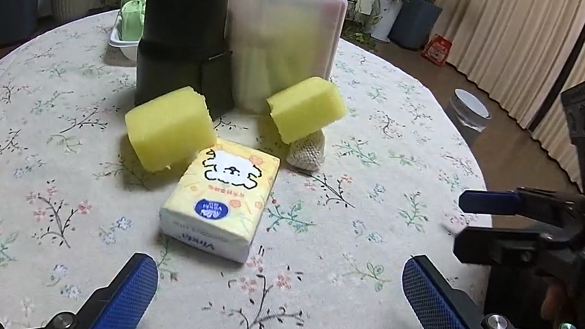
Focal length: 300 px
Question: Suppose the fingers open to 90 mm. Is the tissue pack at column 214, row 207 narrow enough to slip between them?
a) No
b) Yes
Answer: b

Question: in this photo, which way does the yellow sponge at column 169, row 128 have to slide to end up at the frosted translucent bin at column 284, row 26: right or left?
a) right
b) left
Answer: a

Question: Horizontal direction for moving the frosted translucent bin at column 284, row 26 to the black container at column 182, row 48? (left/right)
a) left
b) right
Answer: a

Question: If the tissue pack at column 214, row 207 were slid to the frosted translucent bin at column 284, row 26, which way would it move in the image, down or up?
a) up
b) down
Answer: a

Question: Along the camera's axes, how far is it from the tissue pack at column 214, row 207 to the black container at column 182, row 48 in each of left/right, up/down and forward/back?
a) left by 40 mm, then up by 116 mm, then forward by 50 mm
b) right by 40 mm, then up by 116 mm, then forward by 50 mm
c) left by 40 mm, then down by 116 mm, then forward by 50 mm
d) right by 40 mm, then down by 116 mm, then forward by 50 mm
Answer: a

Question: Relative to the photo, should the black container at column 182, row 48 be pushed down or up so it arrives at the yellow sponge at column 169, row 128?
a) down
b) up
Answer: a

